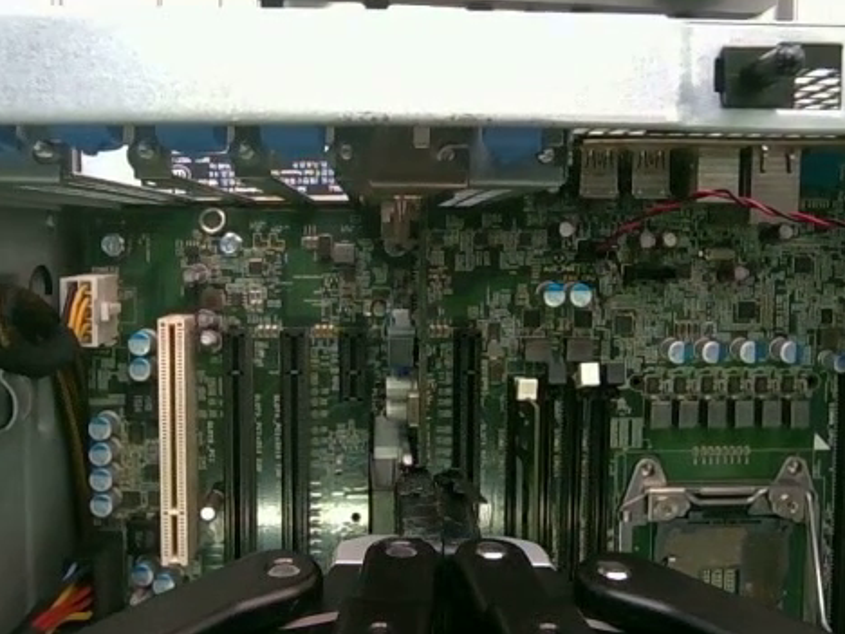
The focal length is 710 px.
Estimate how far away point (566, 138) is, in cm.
14.7
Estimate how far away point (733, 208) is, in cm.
25.0
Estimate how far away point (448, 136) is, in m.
0.142
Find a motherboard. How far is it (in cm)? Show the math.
Location: (627, 392)
Edge pixels: (89, 377), (844, 386)
Apparent span = √((844 − 89)² + (386 − 377)²) = 755 px
Real span ≈ 27.6 cm
Distance from the camera = focal length × real span ÷ apparent span = 710 × 27.6 ÷ 755 = 26.0 cm
